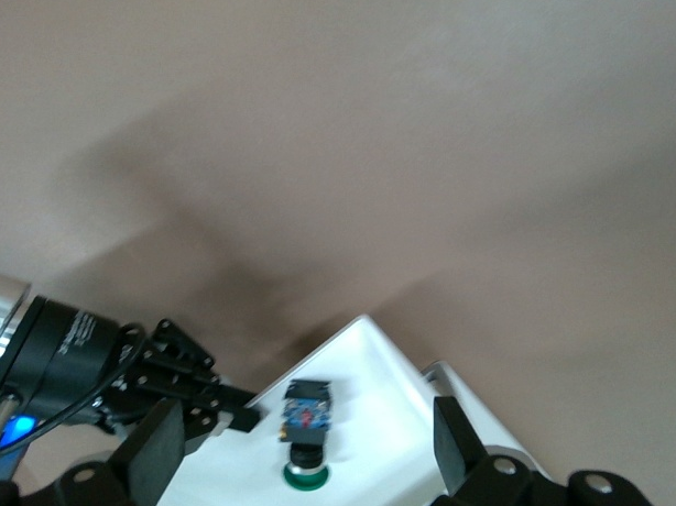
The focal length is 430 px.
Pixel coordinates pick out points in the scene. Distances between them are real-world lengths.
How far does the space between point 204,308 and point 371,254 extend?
17.4 centimetres

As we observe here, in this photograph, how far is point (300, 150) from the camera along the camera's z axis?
0.384 m

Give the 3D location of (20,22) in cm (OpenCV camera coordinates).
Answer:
(-28.3, -20.6, 37.4)

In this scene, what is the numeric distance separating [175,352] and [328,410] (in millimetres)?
120

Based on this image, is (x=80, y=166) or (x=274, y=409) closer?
(x=274, y=409)

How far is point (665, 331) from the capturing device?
1.324 feet

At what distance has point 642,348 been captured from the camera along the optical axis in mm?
408

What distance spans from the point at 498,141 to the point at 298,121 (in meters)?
0.177

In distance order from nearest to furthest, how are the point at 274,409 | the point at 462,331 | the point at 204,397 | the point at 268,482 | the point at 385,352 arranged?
the point at 204,397
the point at 385,352
the point at 274,409
the point at 268,482
the point at 462,331

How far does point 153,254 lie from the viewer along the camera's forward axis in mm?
414

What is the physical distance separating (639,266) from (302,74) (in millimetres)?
353

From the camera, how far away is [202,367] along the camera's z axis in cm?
31.1

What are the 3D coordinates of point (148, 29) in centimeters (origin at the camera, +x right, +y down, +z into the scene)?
(-16.7, -19.7, 36.9)

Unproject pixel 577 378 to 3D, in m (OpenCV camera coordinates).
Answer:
(0.236, 0.124, 0.419)

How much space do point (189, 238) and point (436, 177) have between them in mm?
238

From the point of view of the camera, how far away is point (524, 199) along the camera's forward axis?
0.383 metres

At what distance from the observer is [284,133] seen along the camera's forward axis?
38.2 centimetres

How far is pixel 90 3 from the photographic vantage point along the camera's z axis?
1.205 feet

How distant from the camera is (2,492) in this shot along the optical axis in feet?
0.317

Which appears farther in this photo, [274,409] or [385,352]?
[274,409]

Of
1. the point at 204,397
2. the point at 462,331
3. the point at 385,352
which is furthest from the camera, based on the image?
the point at 462,331

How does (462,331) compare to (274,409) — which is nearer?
(274,409)

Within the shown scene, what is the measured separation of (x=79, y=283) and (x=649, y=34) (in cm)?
56.4
